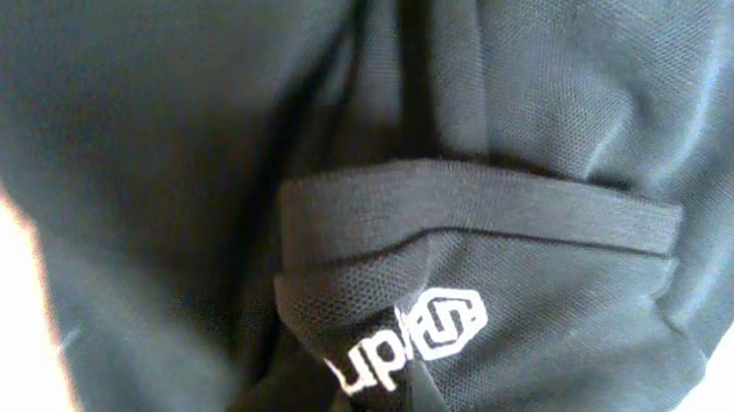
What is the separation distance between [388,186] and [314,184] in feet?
0.051

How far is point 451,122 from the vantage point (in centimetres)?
10.4

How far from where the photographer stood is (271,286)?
0.121 meters

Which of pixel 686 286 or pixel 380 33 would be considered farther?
pixel 686 286

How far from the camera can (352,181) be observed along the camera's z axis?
0.092 m

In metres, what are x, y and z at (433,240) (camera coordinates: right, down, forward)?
(0.015, 0.008, 0.101)

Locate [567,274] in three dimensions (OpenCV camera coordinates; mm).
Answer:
(54, 18, 115)

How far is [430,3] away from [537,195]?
0.051m

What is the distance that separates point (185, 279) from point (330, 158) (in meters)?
0.051

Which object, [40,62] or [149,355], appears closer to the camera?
[40,62]

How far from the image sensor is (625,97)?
0.343 ft

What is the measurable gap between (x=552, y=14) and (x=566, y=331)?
83 mm

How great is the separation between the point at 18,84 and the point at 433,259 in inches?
3.83

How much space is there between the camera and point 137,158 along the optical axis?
0.106 m

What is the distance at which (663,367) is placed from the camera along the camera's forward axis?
14.2cm

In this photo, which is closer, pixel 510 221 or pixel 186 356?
pixel 510 221

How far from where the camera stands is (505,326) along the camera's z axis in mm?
115

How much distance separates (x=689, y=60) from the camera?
10.3 cm

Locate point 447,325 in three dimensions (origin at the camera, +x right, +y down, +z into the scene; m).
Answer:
(0.020, 0.030, 0.109)

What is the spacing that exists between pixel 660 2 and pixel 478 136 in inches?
1.96

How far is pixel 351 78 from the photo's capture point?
0.344 feet
